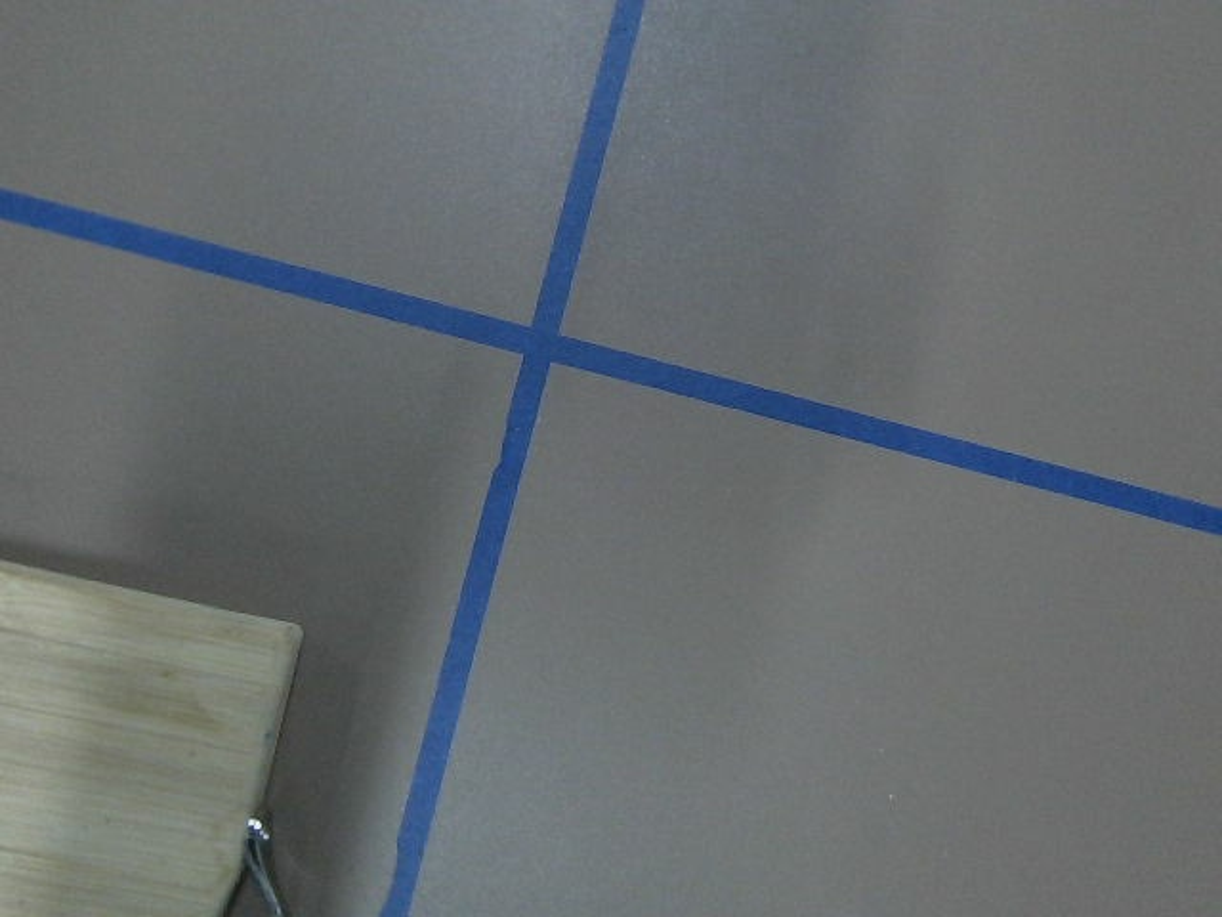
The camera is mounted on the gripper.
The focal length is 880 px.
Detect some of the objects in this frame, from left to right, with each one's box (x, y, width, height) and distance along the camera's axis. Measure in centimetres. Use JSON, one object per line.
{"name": "wooden board", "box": [0, 562, 300, 355], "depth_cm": 28.4}
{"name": "small metal object", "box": [244, 818, 44, 99], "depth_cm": 29.0}

